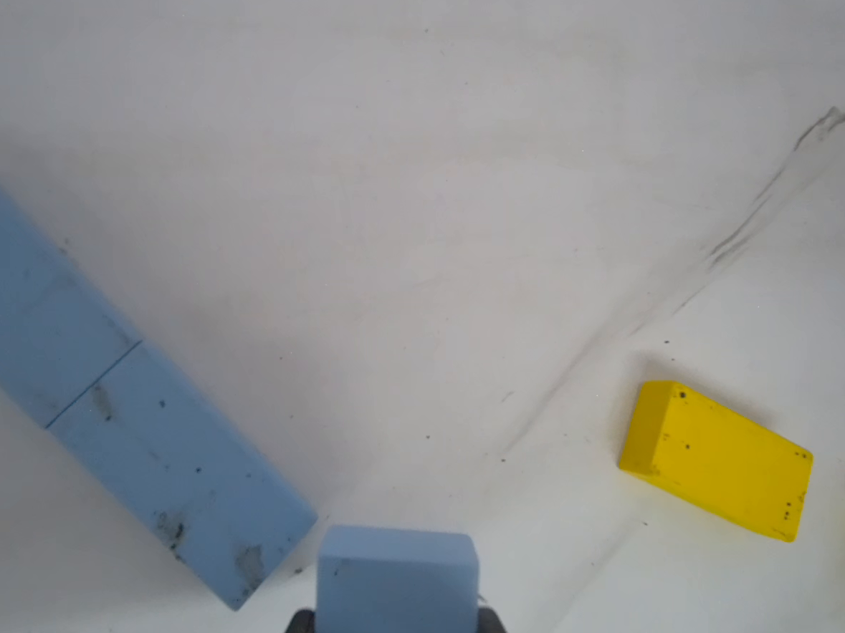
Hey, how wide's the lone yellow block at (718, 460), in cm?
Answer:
approx. 3.2 centimetres
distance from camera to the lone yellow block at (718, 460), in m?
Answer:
approx. 0.152 metres
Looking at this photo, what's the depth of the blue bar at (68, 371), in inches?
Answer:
approx. 4.4 inches
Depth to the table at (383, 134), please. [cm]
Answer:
approx. 15.0 centimetres
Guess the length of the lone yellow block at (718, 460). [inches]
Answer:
approx. 2.5 inches
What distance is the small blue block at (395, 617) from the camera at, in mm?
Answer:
approx. 80 millimetres
